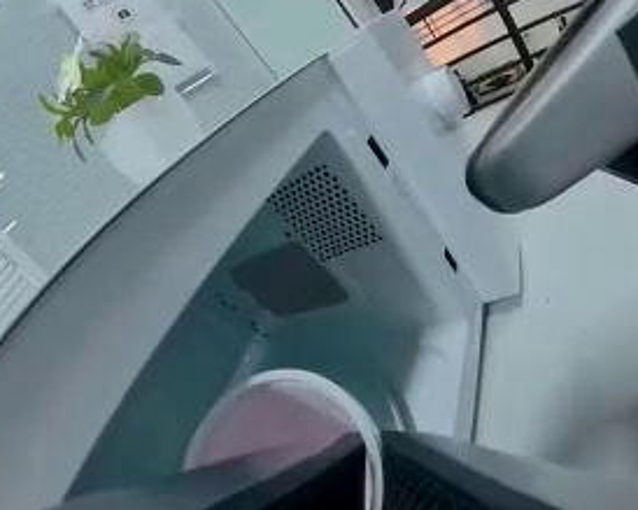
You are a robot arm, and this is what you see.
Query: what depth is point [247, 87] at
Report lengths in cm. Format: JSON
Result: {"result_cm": 128.6}
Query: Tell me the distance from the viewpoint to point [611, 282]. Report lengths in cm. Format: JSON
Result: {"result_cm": 22.7}
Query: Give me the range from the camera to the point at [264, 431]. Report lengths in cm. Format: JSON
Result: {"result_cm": 12.8}
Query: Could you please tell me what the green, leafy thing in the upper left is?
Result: It is a plant in a white pot.
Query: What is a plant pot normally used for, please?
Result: It is normally used to hold soil and grow a plant in.
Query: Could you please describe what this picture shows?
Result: A tilted close-up view shows a gripper at a round, white-rimmed container with a pinkish inside, in front of the open cavity of a pale appliance-like object with a patch of small holes on its inner wall, with a green-leaved plant in the background.
